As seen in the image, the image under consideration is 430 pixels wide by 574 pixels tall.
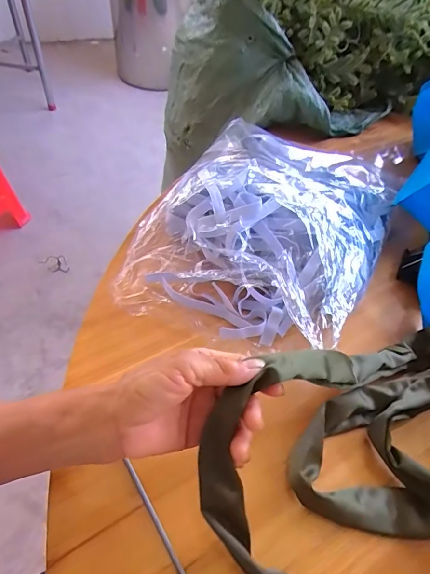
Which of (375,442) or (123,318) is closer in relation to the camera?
(375,442)

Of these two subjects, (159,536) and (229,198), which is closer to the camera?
(159,536)

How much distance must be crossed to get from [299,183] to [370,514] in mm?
325

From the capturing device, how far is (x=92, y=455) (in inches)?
10.25

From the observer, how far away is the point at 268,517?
0.995ft

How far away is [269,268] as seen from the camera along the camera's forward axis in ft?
1.123

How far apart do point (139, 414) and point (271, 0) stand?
2.173ft

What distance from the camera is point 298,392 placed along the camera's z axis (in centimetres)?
37.3

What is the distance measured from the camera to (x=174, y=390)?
0.251 metres

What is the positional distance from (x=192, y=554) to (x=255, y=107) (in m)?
0.616

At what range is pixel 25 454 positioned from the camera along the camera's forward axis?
26.2 cm

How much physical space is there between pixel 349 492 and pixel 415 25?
2.398ft

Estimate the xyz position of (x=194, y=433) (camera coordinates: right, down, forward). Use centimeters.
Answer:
(-1.6, 11.0, 28.9)

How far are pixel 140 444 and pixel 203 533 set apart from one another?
0.095 m

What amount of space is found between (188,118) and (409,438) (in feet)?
2.073

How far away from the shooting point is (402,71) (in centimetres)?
68.3

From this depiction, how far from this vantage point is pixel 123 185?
2004 mm

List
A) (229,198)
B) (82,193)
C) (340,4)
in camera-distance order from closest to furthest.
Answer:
(229,198), (340,4), (82,193)

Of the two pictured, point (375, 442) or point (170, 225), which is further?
point (170, 225)

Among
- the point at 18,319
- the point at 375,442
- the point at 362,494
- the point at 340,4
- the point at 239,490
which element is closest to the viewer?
the point at 239,490

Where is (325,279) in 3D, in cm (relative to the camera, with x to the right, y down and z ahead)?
(10.1, -0.7, 35.6)

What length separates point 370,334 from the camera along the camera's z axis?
0.421 meters

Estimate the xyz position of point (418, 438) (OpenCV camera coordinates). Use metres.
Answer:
(0.182, 0.136, 0.346)
